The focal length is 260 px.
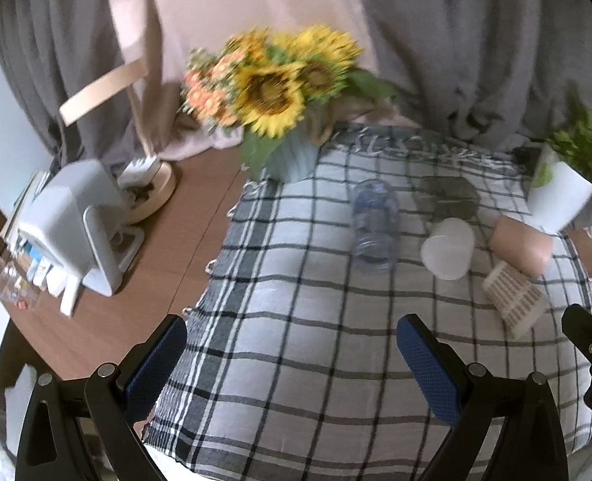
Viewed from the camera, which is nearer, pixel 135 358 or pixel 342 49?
pixel 135 358

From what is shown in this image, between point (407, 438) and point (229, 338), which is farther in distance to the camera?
point (229, 338)

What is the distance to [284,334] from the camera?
28.4 centimetres

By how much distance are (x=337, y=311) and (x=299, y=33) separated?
0.393 meters

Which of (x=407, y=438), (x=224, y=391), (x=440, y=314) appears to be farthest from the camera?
(x=440, y=314)

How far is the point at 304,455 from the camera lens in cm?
19.3

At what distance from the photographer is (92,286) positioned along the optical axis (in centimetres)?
34.0

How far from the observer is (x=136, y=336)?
0.968 feet

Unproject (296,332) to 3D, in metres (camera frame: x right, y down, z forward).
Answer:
(0.000, 0.107, 0.284)

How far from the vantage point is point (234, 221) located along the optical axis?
0.407 metres

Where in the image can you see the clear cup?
(374, 225)

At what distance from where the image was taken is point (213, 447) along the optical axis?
0.200m

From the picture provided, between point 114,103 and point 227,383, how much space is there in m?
0.732

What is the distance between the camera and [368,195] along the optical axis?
1.058 ft

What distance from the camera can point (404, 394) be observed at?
22.3 cm

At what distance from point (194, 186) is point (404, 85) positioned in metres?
0.494

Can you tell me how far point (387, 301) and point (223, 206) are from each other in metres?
0.313

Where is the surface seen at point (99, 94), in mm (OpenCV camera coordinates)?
(-289, -218, 248)
